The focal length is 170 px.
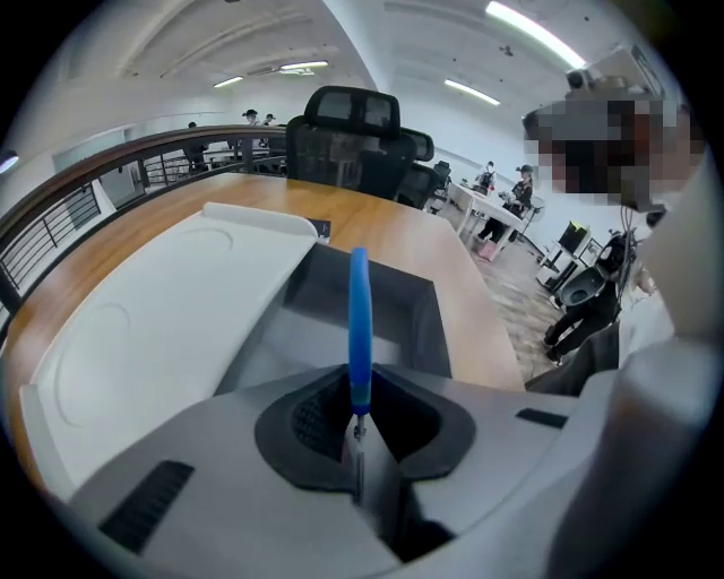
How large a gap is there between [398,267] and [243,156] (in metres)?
1.174

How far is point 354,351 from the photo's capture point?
0.092m

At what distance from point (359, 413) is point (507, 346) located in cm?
22.6

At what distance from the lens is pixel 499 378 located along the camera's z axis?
15.0 centimetres

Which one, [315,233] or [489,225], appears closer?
[315,233]

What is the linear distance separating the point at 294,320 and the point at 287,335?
16mm

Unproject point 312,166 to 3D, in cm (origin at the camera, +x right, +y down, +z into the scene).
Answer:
(-19.3, -47.8, 60.0)

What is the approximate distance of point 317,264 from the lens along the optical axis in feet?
0.557

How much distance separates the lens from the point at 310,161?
23.11 inches

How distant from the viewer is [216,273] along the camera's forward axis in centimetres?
9.7

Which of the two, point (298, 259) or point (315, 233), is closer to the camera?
point (298, 259)

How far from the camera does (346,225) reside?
346mm

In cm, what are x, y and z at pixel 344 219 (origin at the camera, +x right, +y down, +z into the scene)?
(-3.5, -14.4, 36.7)

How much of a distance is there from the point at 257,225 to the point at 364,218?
0.291m

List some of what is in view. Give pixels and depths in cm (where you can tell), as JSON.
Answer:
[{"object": "scissors", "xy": [360, 323]}, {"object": "open grey container", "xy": [396, 323], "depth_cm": 17.5}]

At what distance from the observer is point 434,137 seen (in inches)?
156.56

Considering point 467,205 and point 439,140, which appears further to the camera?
point 439,140

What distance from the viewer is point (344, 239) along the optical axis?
0.990 feet
